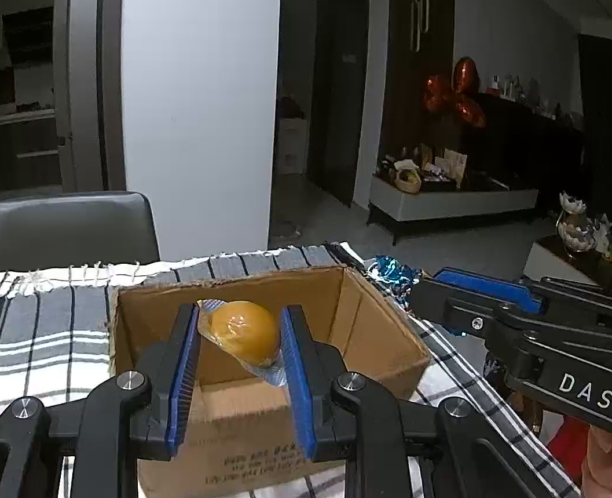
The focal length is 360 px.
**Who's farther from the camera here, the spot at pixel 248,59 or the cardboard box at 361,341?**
spot at pixel 248,59

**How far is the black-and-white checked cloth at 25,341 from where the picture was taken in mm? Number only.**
366

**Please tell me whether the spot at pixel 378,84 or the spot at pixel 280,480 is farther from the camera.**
spot at pixel 378,84

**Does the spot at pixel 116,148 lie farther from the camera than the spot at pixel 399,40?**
No

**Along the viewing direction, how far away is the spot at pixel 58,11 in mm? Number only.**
951

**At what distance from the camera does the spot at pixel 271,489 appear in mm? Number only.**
281

